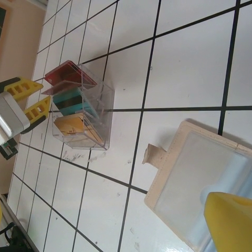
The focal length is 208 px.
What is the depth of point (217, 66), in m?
0.202
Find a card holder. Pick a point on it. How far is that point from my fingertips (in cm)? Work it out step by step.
Where the fingertips would meet: pixel (102, 204), depth ≈ 9.3 cm
Card holder: pixel (202, 184), depth ≈ 18.8 cm
Forward = object depth − fingertip depth = 18.8 − 9.3 = 9.5 cm
Right of the fingertips ≈ 9.4 cm
Down from the fingertips ≈ 1.6 cm
Total distance = √(forward² + right² + down²) = √(9.5² + 9.4² + 1.6²) = 13.5 cm
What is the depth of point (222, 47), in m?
0.201
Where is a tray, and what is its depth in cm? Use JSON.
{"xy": [100, 113], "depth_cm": 32.2}
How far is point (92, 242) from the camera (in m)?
0.301
